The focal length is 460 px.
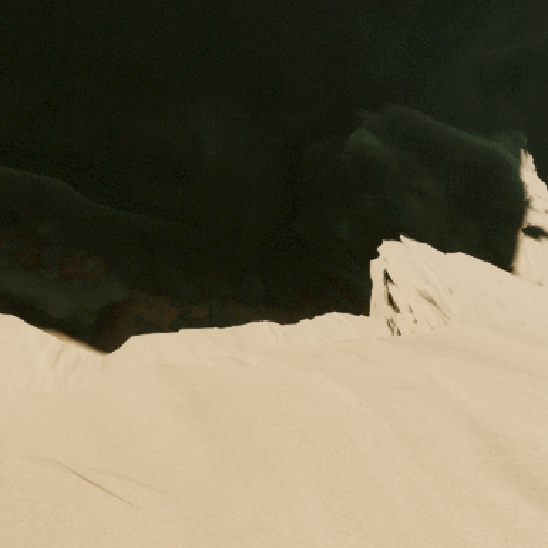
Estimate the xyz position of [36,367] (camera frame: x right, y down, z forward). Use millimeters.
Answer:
(-4924, 1951, 8891)

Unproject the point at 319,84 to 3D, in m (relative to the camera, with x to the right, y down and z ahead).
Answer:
(2.25, -9.71, 25.52)

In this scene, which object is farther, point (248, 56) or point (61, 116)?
point (248, 56)

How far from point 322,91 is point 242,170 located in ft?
20.1

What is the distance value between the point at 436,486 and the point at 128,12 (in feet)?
71.0

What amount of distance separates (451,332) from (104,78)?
743 inches

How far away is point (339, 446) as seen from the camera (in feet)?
12.0

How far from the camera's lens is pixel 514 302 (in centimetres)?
1618

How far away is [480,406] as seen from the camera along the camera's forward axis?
3882 mm

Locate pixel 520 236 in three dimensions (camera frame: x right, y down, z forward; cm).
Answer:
(1496, -204, 2968)

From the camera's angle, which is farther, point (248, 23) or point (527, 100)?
point (527, 100)

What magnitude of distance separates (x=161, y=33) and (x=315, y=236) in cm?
1259

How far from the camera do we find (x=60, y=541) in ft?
10.1

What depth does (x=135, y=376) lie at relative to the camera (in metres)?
5.70

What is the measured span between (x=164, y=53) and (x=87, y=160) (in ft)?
18.9

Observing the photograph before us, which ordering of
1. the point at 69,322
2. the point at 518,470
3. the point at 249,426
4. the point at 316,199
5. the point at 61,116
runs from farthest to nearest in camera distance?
the point at 316,199 → the point at 69,322 → the point at 61,116 → the point at 249,426 → the point at 518,470

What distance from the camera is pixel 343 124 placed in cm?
2757

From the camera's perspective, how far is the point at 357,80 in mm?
26580

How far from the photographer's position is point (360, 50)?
85.7ft

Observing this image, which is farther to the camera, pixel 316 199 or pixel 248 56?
pixel 316 199

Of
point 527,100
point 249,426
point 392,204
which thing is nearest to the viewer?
point 249,426

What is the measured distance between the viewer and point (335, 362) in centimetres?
499

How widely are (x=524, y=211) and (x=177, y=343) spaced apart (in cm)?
2550
